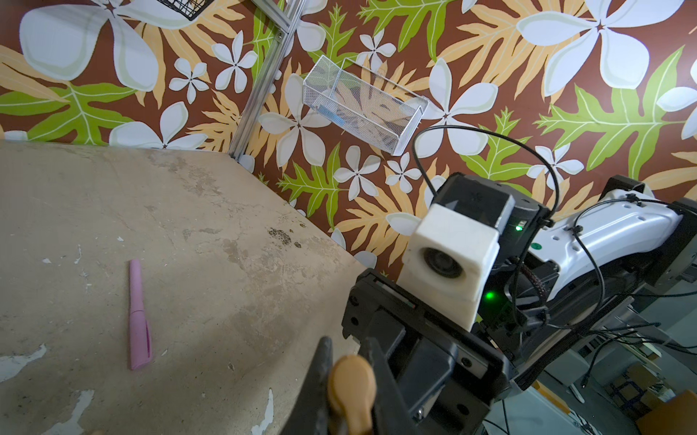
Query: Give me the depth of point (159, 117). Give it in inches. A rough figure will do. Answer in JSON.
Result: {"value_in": 22}
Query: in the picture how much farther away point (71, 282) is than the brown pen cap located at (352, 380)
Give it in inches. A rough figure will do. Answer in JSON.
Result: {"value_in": 8}
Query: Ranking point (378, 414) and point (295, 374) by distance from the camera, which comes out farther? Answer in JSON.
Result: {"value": "point (295, 374)"}
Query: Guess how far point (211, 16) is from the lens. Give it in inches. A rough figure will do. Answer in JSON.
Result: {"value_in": 21}
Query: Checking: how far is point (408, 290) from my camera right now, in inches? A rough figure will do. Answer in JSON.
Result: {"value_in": 6}
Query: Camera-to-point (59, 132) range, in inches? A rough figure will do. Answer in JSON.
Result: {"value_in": 17}
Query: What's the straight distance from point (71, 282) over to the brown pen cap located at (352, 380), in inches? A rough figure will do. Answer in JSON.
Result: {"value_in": 14}
